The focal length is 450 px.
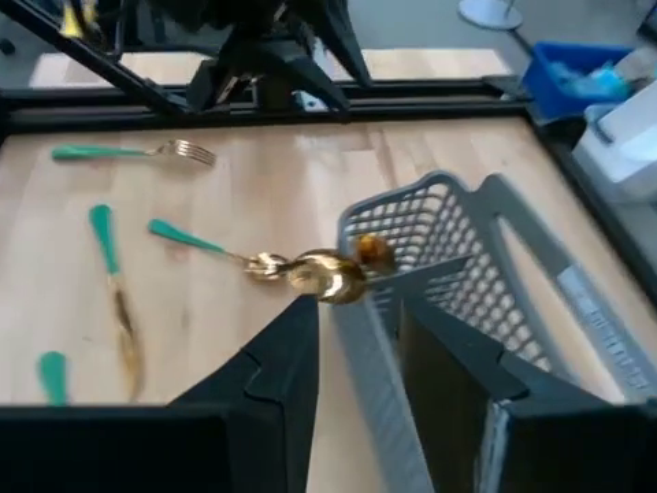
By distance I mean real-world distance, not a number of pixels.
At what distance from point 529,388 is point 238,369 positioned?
0.043 metres

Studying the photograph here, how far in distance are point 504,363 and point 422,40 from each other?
2.803 m

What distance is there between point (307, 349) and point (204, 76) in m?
0.303

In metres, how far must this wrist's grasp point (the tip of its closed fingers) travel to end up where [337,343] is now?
0.327

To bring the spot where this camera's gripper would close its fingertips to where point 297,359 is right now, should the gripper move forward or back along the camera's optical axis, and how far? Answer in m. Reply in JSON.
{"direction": "back", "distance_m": 0.036}

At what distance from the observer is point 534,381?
6.7cm

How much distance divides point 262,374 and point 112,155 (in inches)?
22.33

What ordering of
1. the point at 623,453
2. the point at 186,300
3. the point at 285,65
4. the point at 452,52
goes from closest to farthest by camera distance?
the point at 623,453
the point at 285,65
the point at 186,300
the point at 452,52

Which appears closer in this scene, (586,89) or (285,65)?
(285,65)

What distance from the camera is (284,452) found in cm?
6.6

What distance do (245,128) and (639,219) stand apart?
185.4 cm

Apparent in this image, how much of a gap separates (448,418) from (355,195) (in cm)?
48.1

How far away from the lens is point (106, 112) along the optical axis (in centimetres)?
58.0

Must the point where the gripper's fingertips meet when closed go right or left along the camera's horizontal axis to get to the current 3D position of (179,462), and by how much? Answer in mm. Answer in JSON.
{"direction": "left", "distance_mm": 19}

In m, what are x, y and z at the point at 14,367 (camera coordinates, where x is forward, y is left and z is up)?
(0.380, 0.276, -0.106)

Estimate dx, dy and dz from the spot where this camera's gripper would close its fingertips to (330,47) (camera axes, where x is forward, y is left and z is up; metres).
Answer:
(0.181, 0.006, 0.149)

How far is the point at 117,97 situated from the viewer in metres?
0.592

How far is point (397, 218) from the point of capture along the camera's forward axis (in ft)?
1.241

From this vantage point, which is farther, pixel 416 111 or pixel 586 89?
pixel 586 89

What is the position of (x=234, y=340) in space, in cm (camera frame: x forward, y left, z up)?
(41.8, 8.9, -8.8)

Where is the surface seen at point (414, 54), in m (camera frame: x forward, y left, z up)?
(0.762, -0.146, 0.330)

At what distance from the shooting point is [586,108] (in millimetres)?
1950

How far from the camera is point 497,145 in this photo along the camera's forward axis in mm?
630

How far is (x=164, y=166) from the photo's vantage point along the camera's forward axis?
0.549 meters

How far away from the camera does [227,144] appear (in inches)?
22.97

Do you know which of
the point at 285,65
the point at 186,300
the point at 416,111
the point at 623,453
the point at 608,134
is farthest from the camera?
the point at 608,134

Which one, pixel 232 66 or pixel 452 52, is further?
pixel 452 52
